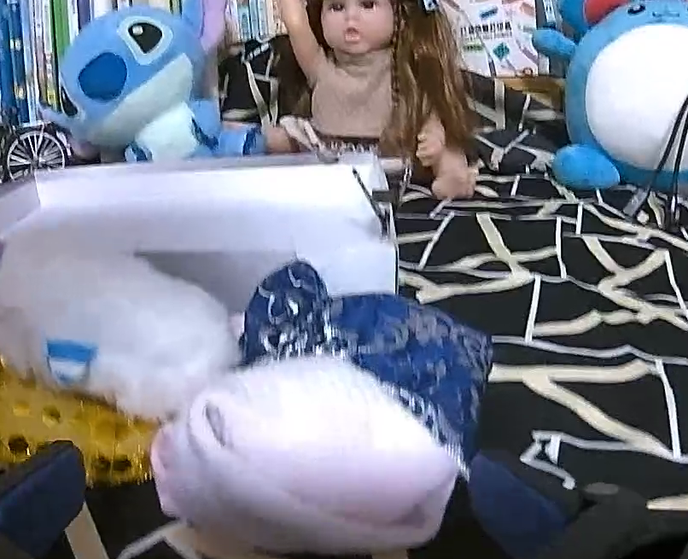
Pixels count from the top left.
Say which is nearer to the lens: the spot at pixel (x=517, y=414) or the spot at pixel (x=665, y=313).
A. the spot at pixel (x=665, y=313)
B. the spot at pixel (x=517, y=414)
B. the spot at pixel (x=517, y=414)
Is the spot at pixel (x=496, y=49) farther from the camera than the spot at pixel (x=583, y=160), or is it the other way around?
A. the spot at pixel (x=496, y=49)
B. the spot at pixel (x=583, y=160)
A. the spot at pixel (x=496, y=49)
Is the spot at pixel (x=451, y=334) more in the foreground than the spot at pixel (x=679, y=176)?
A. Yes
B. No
A. Yes
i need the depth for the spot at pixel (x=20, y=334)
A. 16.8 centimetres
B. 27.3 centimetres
A. 16.8 centimetres
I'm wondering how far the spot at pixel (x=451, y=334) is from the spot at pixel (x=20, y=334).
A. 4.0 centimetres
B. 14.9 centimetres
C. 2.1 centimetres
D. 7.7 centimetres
B. 14.9 centimetres
